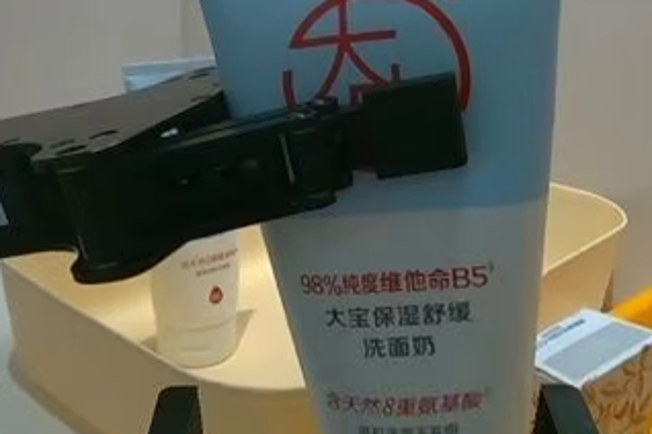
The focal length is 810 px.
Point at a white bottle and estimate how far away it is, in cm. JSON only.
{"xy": [197, 281], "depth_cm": 45.1}
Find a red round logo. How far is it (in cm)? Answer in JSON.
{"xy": [361, 21], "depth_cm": 15.6}
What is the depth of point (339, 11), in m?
0.157
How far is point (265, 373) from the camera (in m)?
0.481
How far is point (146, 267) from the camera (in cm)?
15.4
